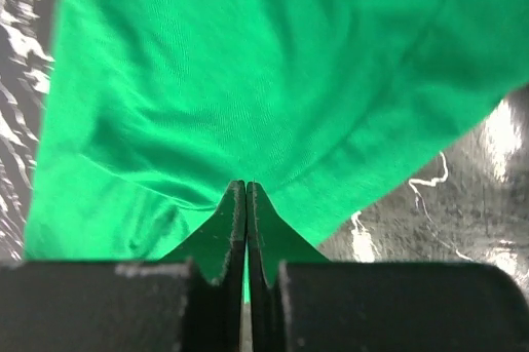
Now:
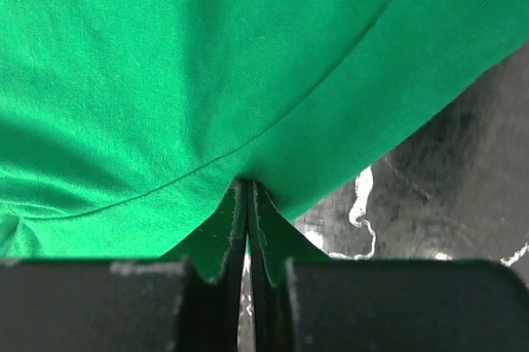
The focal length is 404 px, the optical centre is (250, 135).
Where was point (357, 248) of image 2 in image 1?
[433, 172]
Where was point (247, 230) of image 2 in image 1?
on the gripper
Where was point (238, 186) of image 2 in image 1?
on the gripper
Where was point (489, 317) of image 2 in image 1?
on the gripper
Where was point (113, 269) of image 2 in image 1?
on the gripper
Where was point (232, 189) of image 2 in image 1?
on the gripper
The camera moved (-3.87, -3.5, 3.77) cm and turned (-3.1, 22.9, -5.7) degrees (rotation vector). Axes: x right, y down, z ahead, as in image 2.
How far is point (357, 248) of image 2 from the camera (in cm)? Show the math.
Match in image 1: (433, 172)
Lens distortion: small
Without the rotation = (433, 172) rotated by (3.1, -22.9, 5.7) degrees = (257, 156)
Parallax in x = 257 - 357 = -100 px
Pixels from centre = 257 - 250 = 7 px
Depth = (focal length * move right - pixels from centre * move ahead) / parallax = (404 * (-3.87) - 7 * 3.77) / (-100) = (-1563.48 - 26.39) / (-100) = -1589.87 / (-100) = 15.9 cm
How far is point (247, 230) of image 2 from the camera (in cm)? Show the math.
Match in image 1: it moves with the camera, so can't triangulate
Depth by eye: about 10.1 cm
